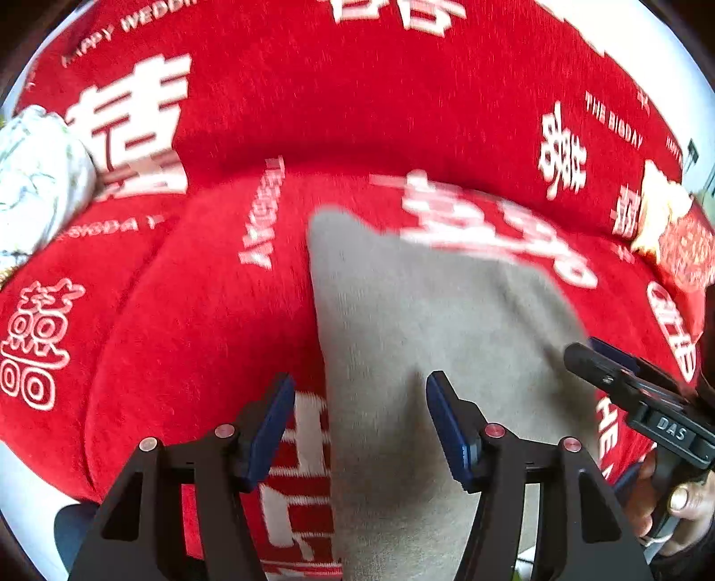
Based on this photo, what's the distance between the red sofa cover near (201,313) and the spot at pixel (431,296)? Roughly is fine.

17 centimeters

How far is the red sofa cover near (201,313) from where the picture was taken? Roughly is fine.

19 centimeters

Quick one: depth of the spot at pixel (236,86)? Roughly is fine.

29 centimeters

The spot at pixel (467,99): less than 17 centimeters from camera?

no

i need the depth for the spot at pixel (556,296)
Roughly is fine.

19 centimeters

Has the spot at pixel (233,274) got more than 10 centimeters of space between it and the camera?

yes

